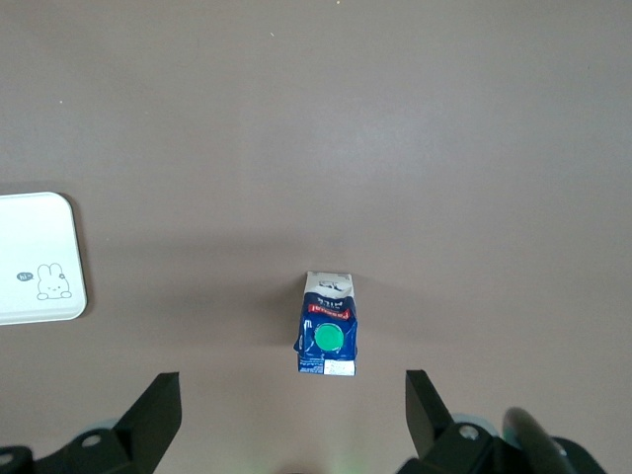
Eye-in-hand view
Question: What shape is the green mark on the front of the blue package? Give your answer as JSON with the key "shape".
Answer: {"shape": "circle"}

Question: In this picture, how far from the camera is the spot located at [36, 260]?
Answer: The distance between the camera and the spot located at [36, 260] comes out to 25.5 in.

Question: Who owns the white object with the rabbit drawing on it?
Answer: The photo can't tell us who owns it.

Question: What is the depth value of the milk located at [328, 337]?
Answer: The range from the camera to the milk located at [328, 337] is 17.9 in.

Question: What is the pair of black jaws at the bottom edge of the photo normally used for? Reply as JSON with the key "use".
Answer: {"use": "gripping and picking up objects"}

